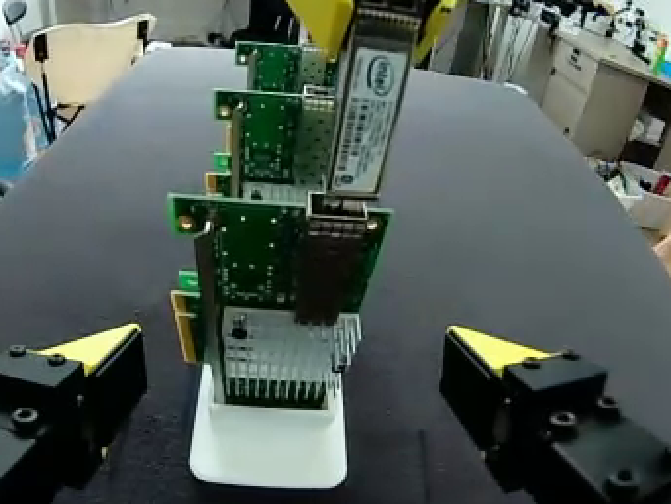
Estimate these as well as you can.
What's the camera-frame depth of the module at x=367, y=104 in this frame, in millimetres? 83
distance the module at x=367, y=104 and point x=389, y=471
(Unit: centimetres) 19.6
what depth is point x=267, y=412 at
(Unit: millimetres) 188
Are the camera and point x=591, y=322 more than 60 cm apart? no
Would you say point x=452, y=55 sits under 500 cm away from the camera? yes
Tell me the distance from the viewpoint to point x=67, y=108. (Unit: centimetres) 135.9
